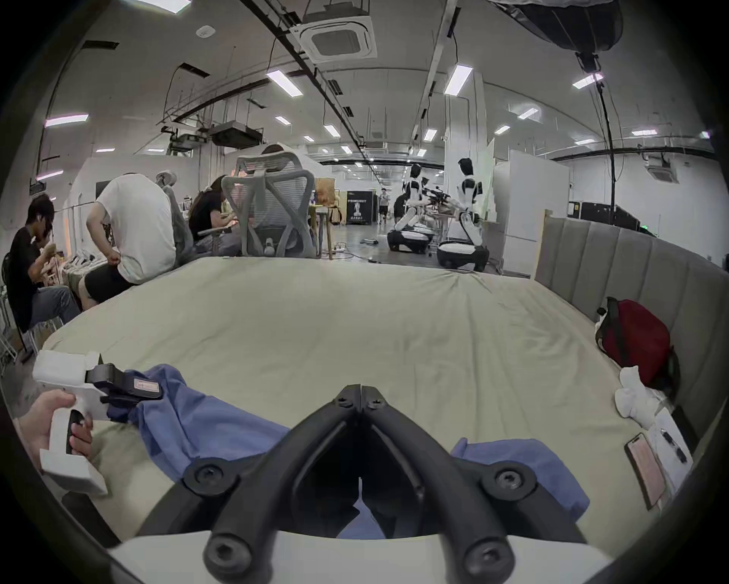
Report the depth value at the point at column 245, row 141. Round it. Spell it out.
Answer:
One hundred ninety-seven inches.
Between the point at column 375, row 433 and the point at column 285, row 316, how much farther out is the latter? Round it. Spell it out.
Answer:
Seventeen inches.
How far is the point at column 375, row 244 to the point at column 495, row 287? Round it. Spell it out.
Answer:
One hundred forty-one inches.
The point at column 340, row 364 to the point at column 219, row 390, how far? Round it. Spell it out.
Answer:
Eight inches.
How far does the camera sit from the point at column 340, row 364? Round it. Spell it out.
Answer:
Fourteen inches.
